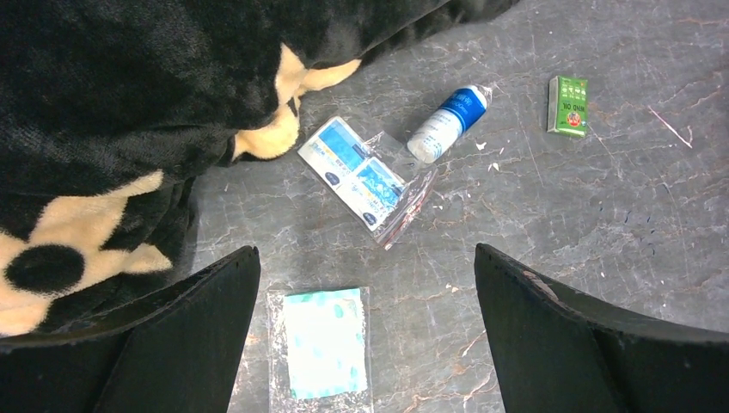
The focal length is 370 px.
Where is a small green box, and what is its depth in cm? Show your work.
Position in the image: (568, 88)
Opposite edges: (566, 135), (569, 78)
Size in the image = √((569 - 566)² + (135 - 78)²) = 57 px
Actual size ≈ 5.9 cm
Distance = focal length × actual size / size in the image = 370 × 5.9 / 57 = 38.3 cm
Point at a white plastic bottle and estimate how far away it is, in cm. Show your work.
Position in the image: (462, 109)
Opposite edges: (438, 108), (463, 133)
Size in the image = √((463 - 438)² + (133 - 108)²) = 35 px
Actual size ≈ 3.1 cm
Distance = focal length × actual size / size in the image = 370 × 3.1 / 35 = 32.8 cm
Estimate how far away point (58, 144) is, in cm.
17.5
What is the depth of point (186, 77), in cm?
20.2
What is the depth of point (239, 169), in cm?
33.0
